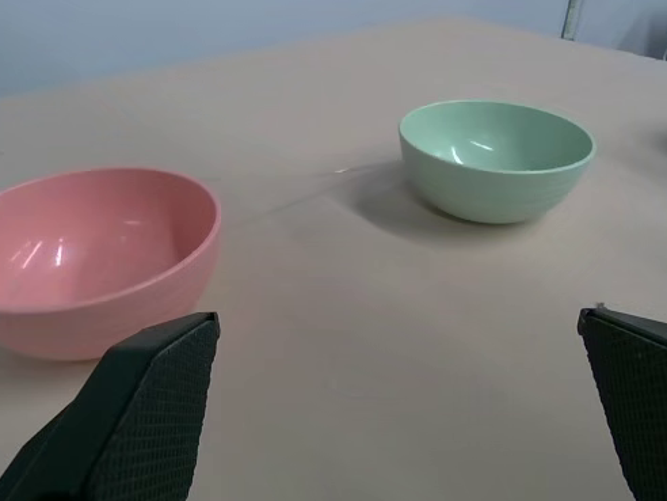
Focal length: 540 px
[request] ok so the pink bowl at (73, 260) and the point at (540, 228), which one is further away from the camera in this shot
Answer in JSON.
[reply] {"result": "point at (540, 228)"}
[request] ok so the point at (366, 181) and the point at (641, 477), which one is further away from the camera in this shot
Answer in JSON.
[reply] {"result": "point at (366, 181)"}
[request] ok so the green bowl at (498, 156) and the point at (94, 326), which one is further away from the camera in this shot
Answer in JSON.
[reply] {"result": "green bowl at (498, 156)"}
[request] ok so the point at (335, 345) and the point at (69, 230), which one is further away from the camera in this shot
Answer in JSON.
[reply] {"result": "point at (69, 230)"}
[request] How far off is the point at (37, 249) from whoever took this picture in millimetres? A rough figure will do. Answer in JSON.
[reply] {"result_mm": 304}
